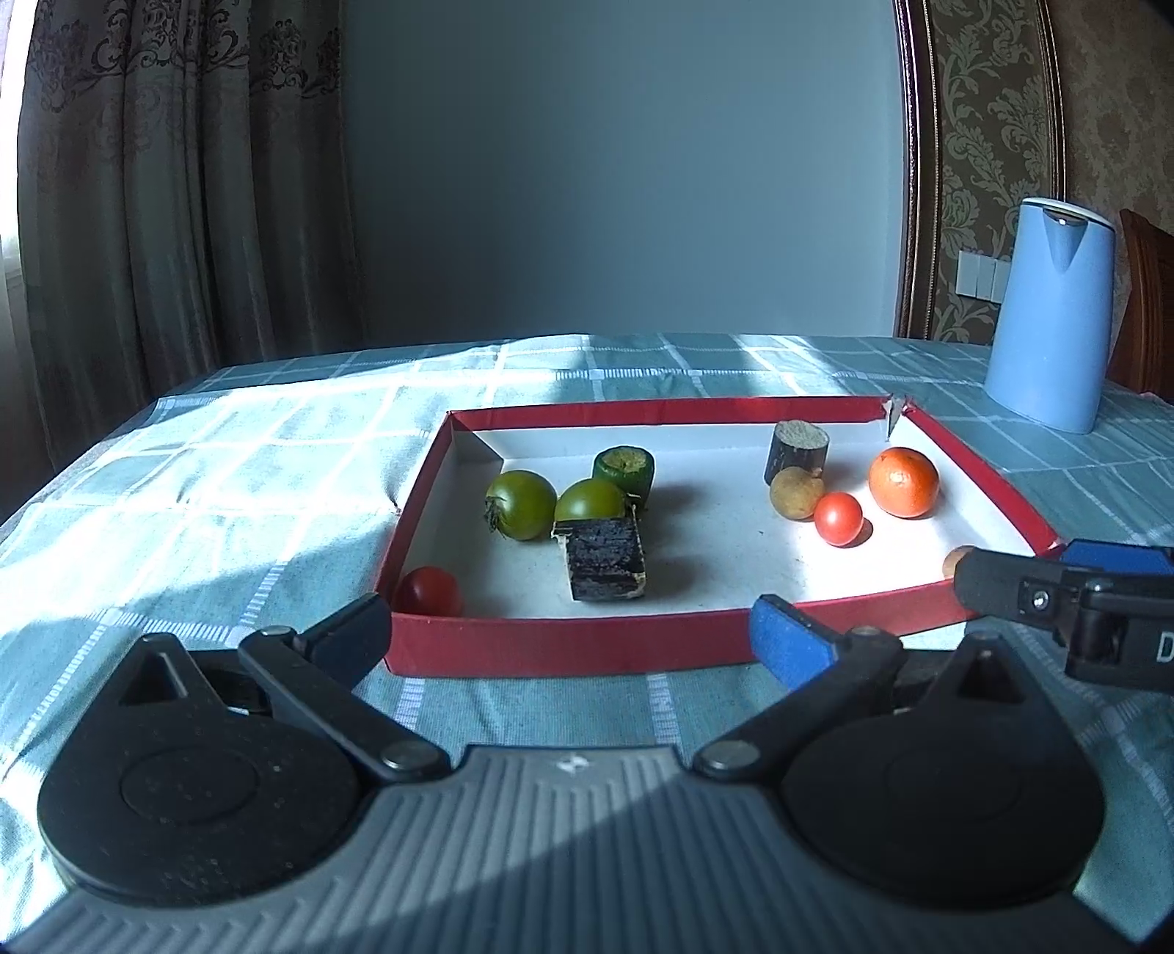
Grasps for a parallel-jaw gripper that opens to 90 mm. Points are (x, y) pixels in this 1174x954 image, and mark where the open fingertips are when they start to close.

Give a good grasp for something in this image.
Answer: [[750, 502], [875, 533]]

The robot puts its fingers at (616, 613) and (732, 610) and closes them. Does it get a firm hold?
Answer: No

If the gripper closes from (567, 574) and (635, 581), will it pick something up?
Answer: No

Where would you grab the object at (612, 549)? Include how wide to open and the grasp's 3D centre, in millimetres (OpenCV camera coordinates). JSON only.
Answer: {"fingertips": [[517, 595], [674, 571]], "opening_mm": 68, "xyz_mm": [11, 50, 226]}

